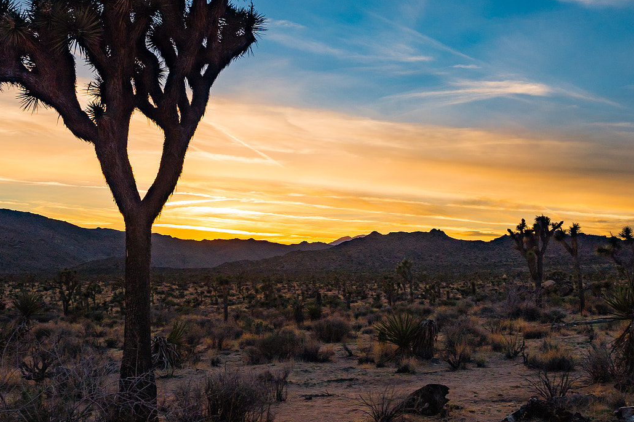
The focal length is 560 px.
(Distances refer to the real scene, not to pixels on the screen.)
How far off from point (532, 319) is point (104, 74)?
68.3 feet

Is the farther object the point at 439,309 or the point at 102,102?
the point at 439,309

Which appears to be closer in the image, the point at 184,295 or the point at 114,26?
the point at 114,26

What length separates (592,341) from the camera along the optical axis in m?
17.5

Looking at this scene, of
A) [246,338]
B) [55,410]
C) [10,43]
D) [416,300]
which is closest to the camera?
[55,410]

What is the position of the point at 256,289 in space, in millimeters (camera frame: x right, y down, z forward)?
(-5149, 6538, 48771)

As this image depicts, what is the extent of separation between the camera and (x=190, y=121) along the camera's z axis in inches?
405

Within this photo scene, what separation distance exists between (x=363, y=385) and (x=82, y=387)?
738 centimetres

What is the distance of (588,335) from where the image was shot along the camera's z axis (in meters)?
19.2

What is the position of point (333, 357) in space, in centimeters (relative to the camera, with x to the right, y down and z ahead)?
(51, 442, 1752)

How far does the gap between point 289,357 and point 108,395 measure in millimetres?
10082

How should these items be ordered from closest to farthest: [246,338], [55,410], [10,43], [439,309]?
[55,410]
[10,43]
[246,338]
[439,309]

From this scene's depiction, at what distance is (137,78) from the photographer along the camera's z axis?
10261 mm

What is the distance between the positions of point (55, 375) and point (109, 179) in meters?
3.15

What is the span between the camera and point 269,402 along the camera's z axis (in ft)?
33.3

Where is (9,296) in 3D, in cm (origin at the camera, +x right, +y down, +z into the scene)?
(-2197, 601, 4163)

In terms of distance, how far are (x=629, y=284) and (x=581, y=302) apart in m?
17.1

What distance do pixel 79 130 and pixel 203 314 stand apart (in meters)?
22.6

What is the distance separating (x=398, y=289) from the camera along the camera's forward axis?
49.3 meters

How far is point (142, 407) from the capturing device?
31.0ft

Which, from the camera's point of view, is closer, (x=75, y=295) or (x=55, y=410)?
(x=55, y=410)

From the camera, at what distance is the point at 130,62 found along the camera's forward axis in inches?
384

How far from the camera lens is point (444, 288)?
168ft
